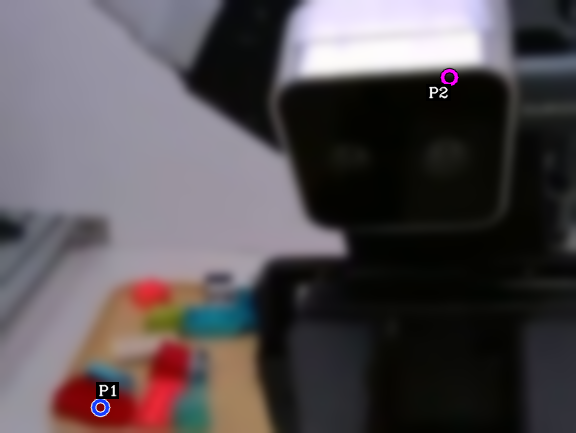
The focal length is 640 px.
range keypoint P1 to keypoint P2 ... 0.51 m
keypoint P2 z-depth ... 0.11 m
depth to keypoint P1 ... 0.54 m
